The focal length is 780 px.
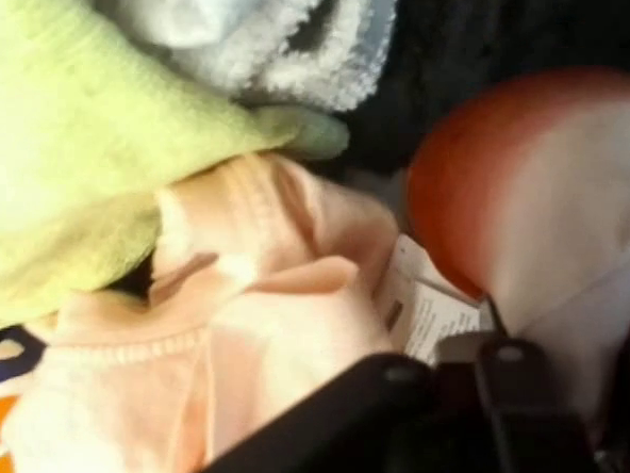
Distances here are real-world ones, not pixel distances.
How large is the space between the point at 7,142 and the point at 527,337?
0.364 ft

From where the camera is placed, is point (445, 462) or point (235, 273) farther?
point (235, 273)

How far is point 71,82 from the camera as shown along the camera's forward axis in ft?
0.50

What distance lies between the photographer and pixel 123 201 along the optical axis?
0.20 m

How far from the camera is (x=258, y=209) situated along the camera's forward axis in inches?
7.92

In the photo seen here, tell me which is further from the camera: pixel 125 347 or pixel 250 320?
pixel 125 347

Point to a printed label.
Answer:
(436, 313)

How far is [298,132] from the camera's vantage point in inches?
8.34

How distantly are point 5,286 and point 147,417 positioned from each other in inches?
2.56

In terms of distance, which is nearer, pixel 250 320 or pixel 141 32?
pixel 141 32

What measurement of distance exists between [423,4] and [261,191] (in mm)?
77

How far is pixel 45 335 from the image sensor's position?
10.48 inches

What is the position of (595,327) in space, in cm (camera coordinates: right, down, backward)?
(4.8, 1.6, -13.1)

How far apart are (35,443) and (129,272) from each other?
67 mm

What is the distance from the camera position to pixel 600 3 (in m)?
0.22

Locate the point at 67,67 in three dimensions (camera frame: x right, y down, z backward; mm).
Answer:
(-45, -31, -148)

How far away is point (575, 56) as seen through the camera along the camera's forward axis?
225mm

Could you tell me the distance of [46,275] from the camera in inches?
9.06
